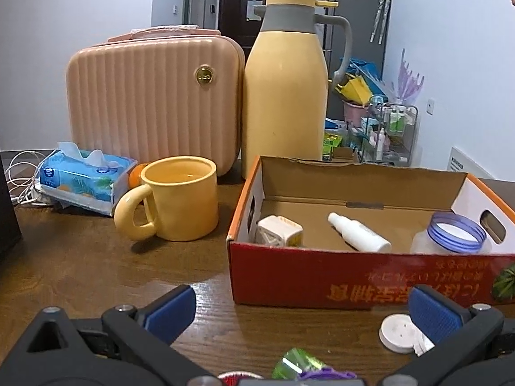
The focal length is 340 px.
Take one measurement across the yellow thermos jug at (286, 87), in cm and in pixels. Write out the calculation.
Actual size ~ 13.4 cm
Edge pixels: (243, 80), (327, 94)
Size in the image = sqrt((327 - 243)**2 + (94 - 80)**2) = 85 px
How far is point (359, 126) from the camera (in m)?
2.577
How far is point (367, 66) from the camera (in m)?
2.516
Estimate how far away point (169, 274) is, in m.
0.329
